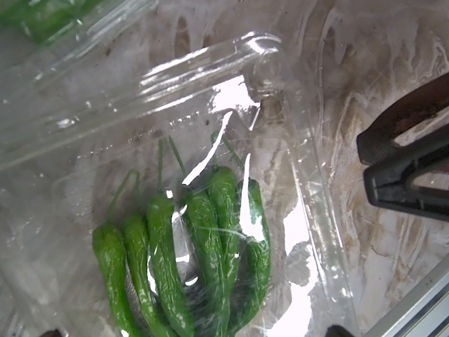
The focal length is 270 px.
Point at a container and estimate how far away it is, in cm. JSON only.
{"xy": [41, 175], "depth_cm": 14.6}
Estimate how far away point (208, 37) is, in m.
0.15
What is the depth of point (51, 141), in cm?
14.4
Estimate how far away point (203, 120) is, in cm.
16.1
